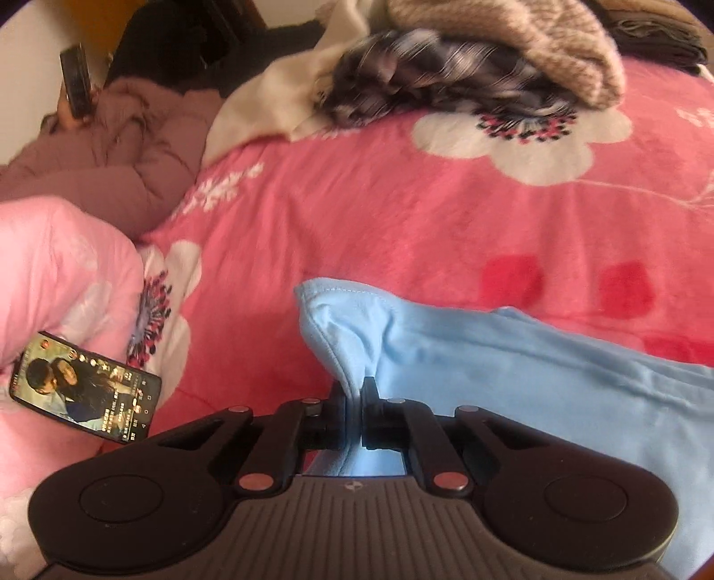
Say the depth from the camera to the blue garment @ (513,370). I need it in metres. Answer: around 0.165 m
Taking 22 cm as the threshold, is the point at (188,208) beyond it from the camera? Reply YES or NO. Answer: YES
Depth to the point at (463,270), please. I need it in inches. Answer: around 8.5 in
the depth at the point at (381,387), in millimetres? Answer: around 184 mm
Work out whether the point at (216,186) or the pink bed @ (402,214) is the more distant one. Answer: the point at (216,186)
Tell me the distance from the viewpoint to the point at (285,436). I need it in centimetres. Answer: around 7.4 cm
